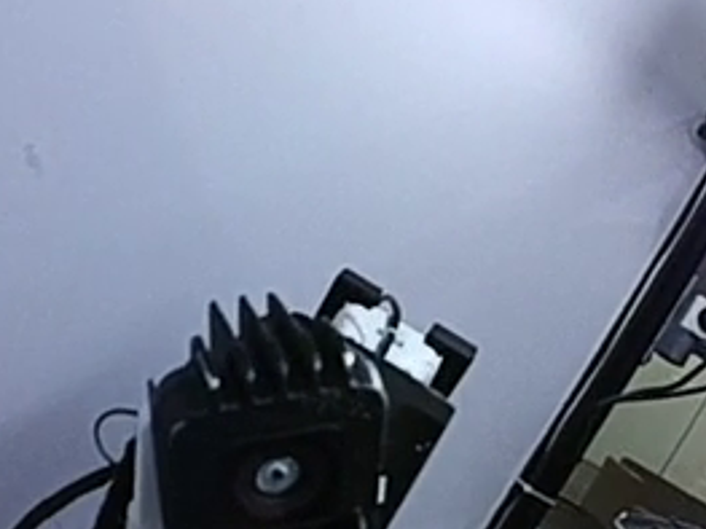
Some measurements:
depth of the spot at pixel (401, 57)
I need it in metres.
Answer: 0.741
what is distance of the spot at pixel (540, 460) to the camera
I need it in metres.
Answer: 0.793
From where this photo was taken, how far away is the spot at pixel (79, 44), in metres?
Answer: 0.698
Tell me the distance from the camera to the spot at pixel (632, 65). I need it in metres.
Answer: 0.773
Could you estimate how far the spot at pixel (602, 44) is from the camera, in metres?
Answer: 0.766
